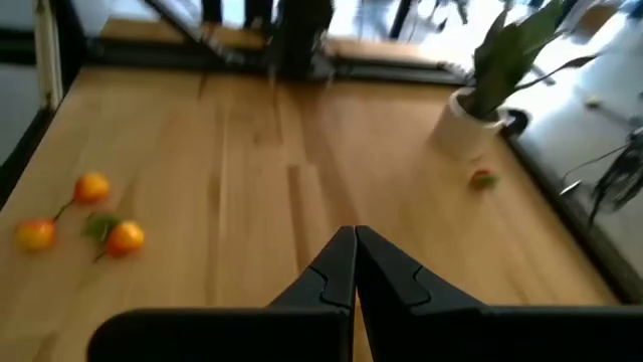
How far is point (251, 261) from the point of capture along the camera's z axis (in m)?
0.362

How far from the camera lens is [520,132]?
2.033 ft

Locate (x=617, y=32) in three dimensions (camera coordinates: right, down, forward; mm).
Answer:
(3404, -1737, 3781)

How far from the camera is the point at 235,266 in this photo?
35.6 centimetres

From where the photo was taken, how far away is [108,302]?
12.15 inches

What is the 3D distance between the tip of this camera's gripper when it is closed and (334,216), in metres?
0.315

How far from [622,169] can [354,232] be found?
192.3 cm

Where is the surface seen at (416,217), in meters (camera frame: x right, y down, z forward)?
(0.122, 0.051, 0.445)

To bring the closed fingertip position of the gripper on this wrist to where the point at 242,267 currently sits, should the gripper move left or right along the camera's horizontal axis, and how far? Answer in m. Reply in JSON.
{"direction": "left", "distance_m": 0.104}

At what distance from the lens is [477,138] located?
511 mm

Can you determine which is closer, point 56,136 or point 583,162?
point 56,136

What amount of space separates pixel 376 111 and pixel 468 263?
0.309m

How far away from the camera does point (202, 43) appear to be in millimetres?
542

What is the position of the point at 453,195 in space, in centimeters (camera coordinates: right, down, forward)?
(19.0, 2.2, 48.8)

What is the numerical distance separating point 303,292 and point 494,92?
48.2 centimetres

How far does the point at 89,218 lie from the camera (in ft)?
1.129

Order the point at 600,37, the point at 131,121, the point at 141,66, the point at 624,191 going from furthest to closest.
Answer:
the point at 600,37
the point at 624,191
the point at 141,66
the point at 131,121

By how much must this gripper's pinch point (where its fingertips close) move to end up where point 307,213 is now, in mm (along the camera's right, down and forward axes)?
(-36, 24, 310)

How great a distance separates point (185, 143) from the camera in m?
0.460

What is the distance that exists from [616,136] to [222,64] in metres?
2.767

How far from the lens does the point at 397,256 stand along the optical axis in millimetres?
80

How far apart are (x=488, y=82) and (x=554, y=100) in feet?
8.368

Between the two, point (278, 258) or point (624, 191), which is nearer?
point (278, 258)

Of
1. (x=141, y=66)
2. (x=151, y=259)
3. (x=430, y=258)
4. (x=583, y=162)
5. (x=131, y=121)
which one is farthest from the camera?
(x=583, y=162)

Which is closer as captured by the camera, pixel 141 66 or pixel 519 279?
pixel 519 279

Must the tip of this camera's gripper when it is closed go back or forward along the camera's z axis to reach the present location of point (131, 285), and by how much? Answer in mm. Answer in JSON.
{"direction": "forward", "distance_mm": 214}

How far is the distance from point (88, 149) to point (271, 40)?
0.358 m
